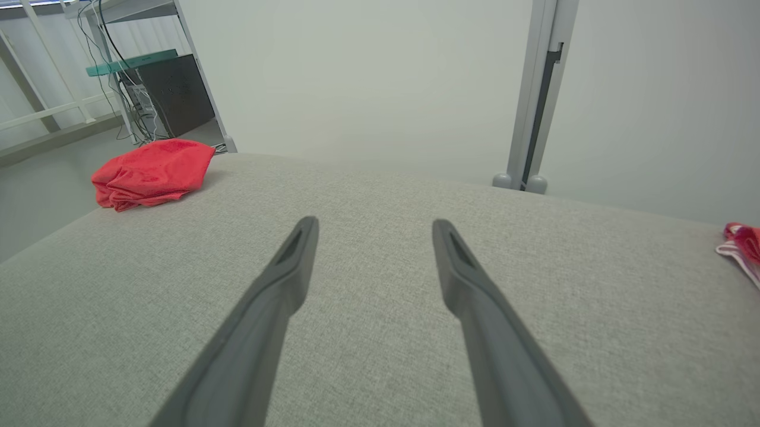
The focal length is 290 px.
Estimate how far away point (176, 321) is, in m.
0.242
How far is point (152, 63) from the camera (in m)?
1.730
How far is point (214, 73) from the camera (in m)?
0.948
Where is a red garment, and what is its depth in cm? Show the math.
Pixel: (146, 177)
Opposite edges: (96, 189), (210, 158)
Size in pixels = √((210 - 96)² + (189 - 158)²) = 118 px
Real size ≈ 17.7 cm
Distance from the camera = focal length × real size / size in pixels = 290 × 17.7 / 118 = 43.5 cm
